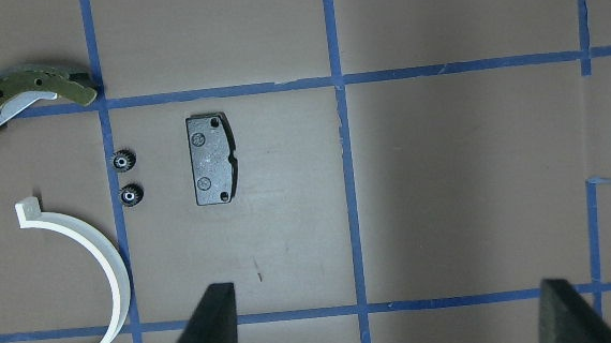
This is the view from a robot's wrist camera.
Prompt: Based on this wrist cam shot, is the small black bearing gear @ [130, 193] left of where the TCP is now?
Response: Yes.

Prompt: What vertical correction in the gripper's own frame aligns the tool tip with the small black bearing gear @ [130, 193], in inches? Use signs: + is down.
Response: 2.5

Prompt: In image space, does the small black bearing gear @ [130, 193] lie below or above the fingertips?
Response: Above.

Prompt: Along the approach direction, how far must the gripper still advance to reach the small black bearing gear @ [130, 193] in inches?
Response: 13.2

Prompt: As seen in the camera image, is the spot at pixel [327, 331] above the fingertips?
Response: No.

